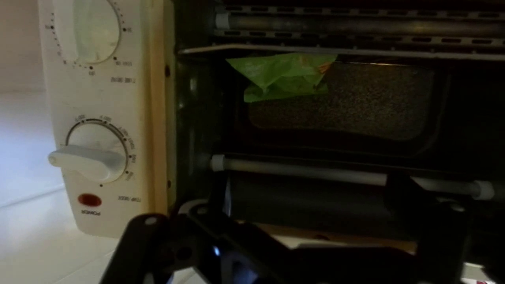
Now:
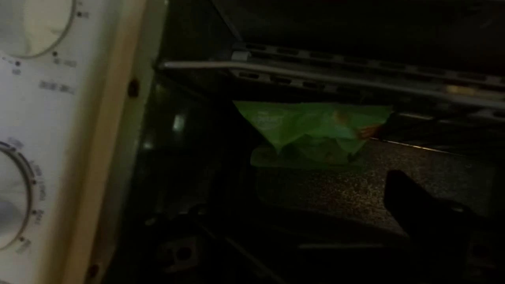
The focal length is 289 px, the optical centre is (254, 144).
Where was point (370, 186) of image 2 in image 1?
[340, 100]
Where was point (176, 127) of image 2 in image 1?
[192, 88]
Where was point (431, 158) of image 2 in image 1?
[385, 71]
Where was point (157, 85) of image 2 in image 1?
[178, 63]
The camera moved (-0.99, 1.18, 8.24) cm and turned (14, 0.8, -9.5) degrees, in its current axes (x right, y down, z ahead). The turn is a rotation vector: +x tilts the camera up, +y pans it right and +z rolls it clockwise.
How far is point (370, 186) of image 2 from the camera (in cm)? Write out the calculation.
Match in image 1: (340, 100)
Lens distortion: small
With the camera's turn undone = (340, 100) rotated by (-14, -0.8, 9.5) degrees = (336, 185)
Parallax in x = 336 - 370 = -34 px
Pixels from centre = 336 - 254 = 82 px
Depth = (focal length × move right - pixels from centre × move ahead) / parallax = (289 × (-0.99) - 82 × 8.24) / (-34) = (-286.11 - 675.68) / (-34) = -961.79 / (-34) = 28.3 cm
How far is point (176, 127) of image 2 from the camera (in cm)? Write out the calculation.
Match in image 1: (192, 88)
Lens distortion: small
With the camera's turn undone = (192, 88) rotated by (-14, -0.8, 9.5) degrees = (193, 149)
Parallax in y = 149 - 127 = 22 px
Pixels from centre = 149 - 144 = 5 px
Depth = (focal length × move down - pixels from centre × move ahead) / parallax = (289 × 1.18 - 5 × 8.24) / 22 = (341.02 - 41.2) / 22 = 299.82 / 22 = 13.6 cm
